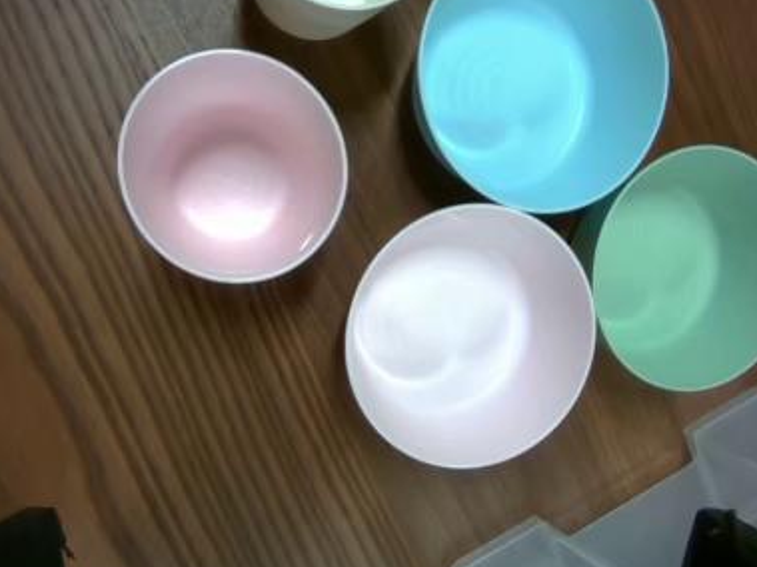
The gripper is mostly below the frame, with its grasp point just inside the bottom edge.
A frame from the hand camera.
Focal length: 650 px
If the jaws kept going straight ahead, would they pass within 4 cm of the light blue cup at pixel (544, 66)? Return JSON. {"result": false}
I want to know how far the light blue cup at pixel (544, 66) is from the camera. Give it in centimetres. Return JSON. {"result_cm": 32.4}
